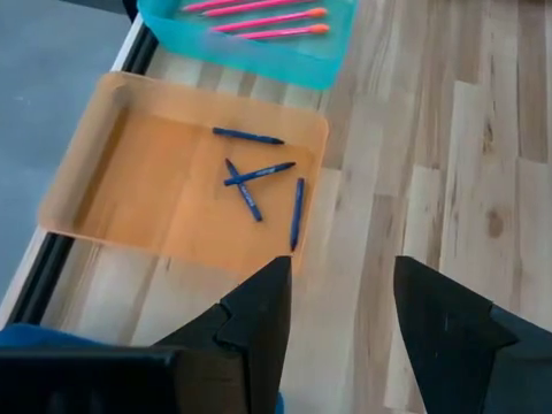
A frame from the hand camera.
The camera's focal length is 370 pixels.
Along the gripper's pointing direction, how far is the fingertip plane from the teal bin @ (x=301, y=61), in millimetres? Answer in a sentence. The remaining forward travel before the fingers are even with the teal bin @ (x=301, y=61) is 392 millimetres.
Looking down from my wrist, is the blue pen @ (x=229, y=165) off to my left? Yes.
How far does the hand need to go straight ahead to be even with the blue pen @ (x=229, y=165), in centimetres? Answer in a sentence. Along where the gripper points, the separation between its tips and the blue pen @ (x=229, y=165) is 34.3 centimetres.
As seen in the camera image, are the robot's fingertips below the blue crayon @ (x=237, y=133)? Yes.
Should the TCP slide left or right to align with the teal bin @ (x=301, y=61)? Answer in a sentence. With respect to the fingers, the teal bin @ (x=301, y=61) is located on the left.
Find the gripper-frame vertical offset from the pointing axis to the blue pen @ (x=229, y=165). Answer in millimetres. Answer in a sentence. The TCP, moving up or down in the gripper's frame to center on the blue pen @ (x=229, y=165), needs to go 46 millimetres down.
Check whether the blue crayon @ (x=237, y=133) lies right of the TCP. No.
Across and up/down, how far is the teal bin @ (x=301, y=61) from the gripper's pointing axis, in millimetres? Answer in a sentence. The sideways and vertical offset from the gripper's axis to the teal bin @ (x=301, y=61) is 28 millimetres left and 72 millimetres up.
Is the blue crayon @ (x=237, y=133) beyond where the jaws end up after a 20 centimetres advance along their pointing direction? Yes.
